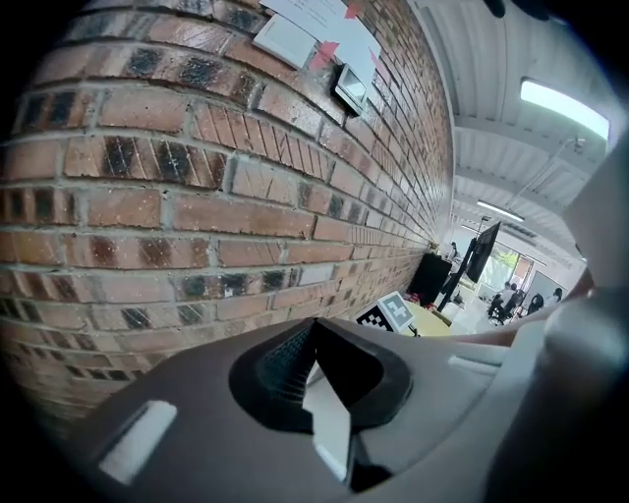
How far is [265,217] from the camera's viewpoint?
23.4cm

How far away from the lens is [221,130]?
0.139 metres

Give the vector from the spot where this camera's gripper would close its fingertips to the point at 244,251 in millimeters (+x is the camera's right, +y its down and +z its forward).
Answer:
(-126, -50, 122)

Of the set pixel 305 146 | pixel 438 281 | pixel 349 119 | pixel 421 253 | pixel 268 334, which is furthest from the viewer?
pixel 438 281

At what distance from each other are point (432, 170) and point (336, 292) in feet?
3.429

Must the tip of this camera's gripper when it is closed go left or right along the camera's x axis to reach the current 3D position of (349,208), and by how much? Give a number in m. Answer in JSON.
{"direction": "right", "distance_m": 0.078}

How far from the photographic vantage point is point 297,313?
1.309 feet

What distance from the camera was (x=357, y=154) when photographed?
0.996 ft

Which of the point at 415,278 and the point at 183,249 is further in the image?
the point at 415,278

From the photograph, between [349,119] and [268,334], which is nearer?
[268,334]

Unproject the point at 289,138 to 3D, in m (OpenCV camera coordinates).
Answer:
(-0.041, -0.176, 0.199)

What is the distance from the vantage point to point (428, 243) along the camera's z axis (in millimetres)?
1661

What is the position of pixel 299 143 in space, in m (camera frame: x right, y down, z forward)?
(-0.026, -0.175, 0.213)

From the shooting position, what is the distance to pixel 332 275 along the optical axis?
43.6 cm

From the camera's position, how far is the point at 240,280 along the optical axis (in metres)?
0.247

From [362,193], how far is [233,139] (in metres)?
0.316

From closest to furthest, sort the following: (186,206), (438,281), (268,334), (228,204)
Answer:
(268,334)
(186,206)
(228,204)
(438,281)

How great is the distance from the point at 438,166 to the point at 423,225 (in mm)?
501

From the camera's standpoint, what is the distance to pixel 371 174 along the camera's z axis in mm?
364

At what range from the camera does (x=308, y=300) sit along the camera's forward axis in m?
0.407

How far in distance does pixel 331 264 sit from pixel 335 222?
12.4cm

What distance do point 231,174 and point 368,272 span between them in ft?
1.939

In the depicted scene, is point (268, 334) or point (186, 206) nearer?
point (268, 334)

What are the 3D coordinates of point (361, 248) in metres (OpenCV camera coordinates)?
(0.154, -0.006, 0.485)

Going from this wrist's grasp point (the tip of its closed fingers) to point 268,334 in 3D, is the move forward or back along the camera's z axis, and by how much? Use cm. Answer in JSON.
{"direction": "back", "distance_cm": 2.8}

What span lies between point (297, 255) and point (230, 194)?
0.177m

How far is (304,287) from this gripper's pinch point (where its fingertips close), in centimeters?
26.6
